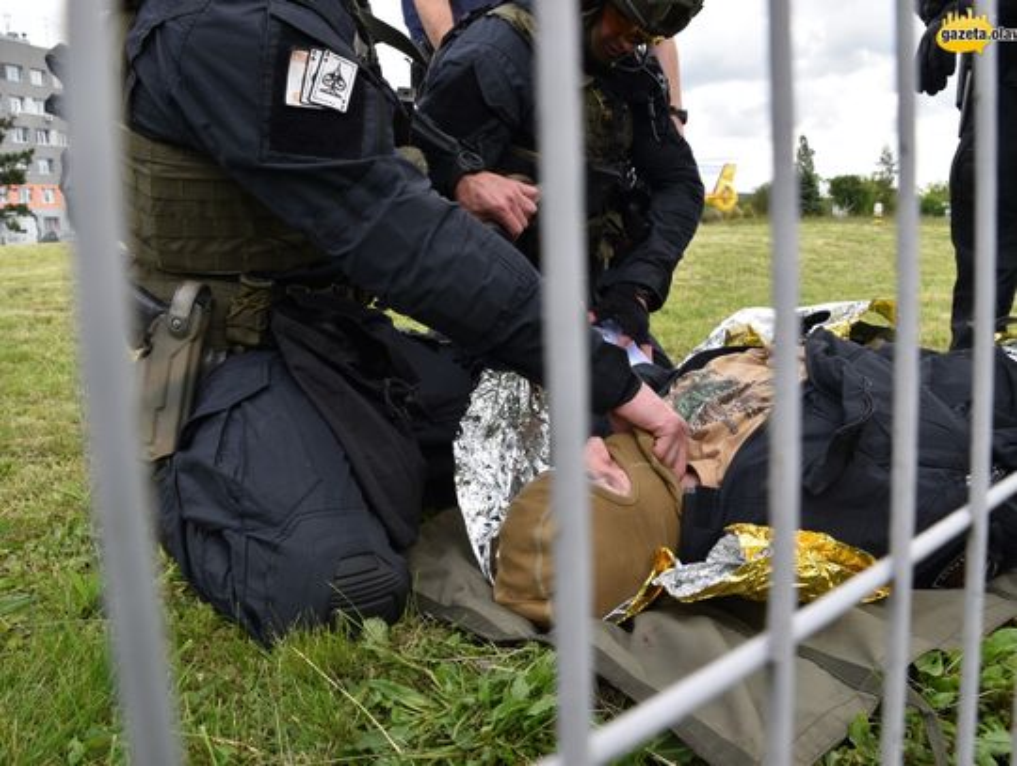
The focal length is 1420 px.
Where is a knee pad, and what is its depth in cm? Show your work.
Location: (370, 588)
Edge pixels: (330, 599), (409, 578)
Size in pixels = √((409 - 330)² + (599 - 578)²) = 82 px
True size ≈ 11.2 cm
Distance = focal length · true size / size in pixels = 1420 · 11.2 / 82 = 194.0 cm
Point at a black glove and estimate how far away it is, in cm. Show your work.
Location: (626, 309)
Edge pixels: (605, 290), (648, 339)
Size in pixels = √((648 - 605)² + (339 - 290)²) = 65 px
True size ≈ 13.0 cm
Distance = focal length · true size / size in pixels = 1420 · 13.0 / 65 = 284.0 cm
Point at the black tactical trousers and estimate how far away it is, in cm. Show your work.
Location: (287, 503)
Edge pixels: (253, 352), (313, 623)
Size in pixels = √((313 - 253)² + (623 - 352)²) = 278 px
True size ≈ 39.4 cm
Distance = focal length · true size / size in pixels = 1420 · 39.4 / 278 = 201.3 cm
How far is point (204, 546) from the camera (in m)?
2.02
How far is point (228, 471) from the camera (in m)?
2.03
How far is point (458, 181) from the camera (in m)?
2.36
